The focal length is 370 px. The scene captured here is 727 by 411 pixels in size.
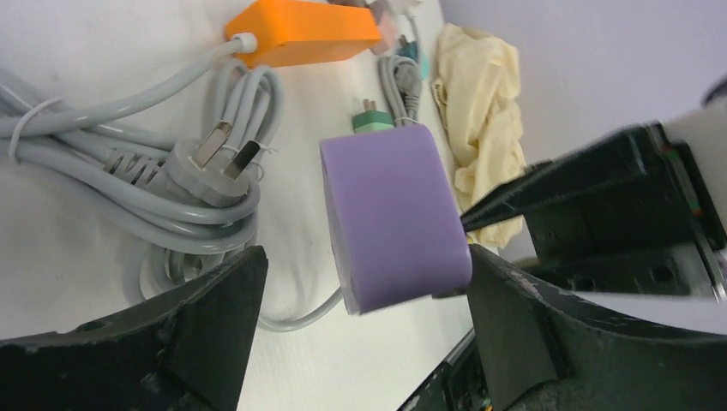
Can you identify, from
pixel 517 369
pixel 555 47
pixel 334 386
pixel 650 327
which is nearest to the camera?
pixel 650 327

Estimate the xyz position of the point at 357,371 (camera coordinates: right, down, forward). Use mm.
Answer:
(-10, 140, 314)

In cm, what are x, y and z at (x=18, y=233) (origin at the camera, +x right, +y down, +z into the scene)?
(-15.0, 1.1, 15.7)

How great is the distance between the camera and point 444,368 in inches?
17.05

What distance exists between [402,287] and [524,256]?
0.719 metres

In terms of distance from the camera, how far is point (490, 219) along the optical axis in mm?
200

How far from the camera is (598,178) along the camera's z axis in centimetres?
17.0

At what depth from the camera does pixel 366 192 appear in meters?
0.103

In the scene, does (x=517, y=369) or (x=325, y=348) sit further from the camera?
(x=325, y=348)

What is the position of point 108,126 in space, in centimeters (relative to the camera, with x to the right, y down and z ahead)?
(-12.2, -3.8, 17.1)

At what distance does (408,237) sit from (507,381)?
51 mm

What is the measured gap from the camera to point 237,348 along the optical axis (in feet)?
0.377

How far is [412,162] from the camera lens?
10.7 cm

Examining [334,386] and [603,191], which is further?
[334,386]

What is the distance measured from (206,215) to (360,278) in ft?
0.281

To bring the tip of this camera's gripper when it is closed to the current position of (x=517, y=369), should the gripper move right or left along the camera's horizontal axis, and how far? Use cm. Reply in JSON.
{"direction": "right", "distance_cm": 4.1}

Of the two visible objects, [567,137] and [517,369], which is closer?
[517,369]

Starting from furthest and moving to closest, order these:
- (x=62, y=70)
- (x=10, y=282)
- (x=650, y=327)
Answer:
(x=62, y=70) > (x=10, y=282) > (x=650, y=327)

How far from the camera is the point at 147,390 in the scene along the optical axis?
69mm

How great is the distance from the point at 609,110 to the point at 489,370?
687mm

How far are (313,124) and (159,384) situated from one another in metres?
0.280

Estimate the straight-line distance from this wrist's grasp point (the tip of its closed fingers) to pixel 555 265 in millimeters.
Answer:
104

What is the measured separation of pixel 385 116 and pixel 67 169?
0.285 m

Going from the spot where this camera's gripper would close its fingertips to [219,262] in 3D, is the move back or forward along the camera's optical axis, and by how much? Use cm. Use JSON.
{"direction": "forward", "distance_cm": 3.4}

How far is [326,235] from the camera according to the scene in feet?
1.034

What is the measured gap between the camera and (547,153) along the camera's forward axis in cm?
70.6

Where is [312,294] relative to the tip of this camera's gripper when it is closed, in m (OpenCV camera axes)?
(-0.042, 0.050, 0.140)
